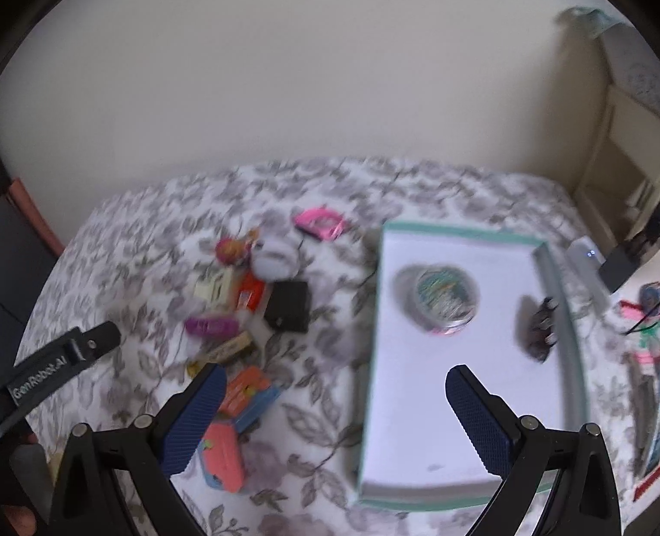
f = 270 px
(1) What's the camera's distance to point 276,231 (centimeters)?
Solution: Estimated at 36.6 cm.
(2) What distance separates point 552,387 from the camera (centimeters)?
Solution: I'd estimate 18.3 cm.
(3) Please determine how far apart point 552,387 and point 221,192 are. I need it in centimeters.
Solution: Around 58.0 cm.
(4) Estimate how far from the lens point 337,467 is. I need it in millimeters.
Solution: Point 337,467 sits about 181 mm away.
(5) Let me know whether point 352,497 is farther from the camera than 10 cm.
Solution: yes
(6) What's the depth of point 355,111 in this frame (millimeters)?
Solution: Somewhere near 416 mm.
